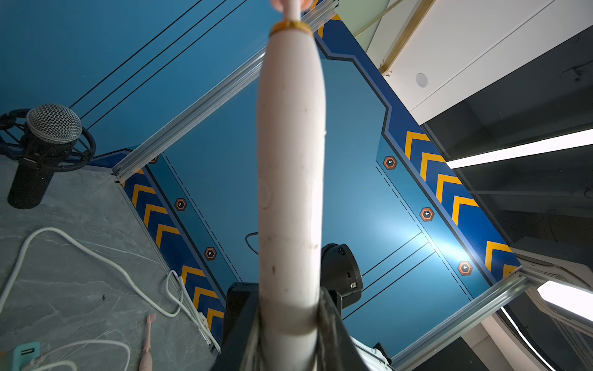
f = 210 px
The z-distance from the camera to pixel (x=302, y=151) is seven centimetres.
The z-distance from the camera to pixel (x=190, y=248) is seventy-three centimetres.
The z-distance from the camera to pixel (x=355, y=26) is one hundred thirteen centimetres.
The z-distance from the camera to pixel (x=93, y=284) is forty-six centimetres.
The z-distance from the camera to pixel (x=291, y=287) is seven centimetres.
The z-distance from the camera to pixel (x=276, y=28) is seven centimetres.
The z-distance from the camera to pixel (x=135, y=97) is fifty-six centimetres.
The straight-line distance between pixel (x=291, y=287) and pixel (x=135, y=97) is sixty-nine centimetres.
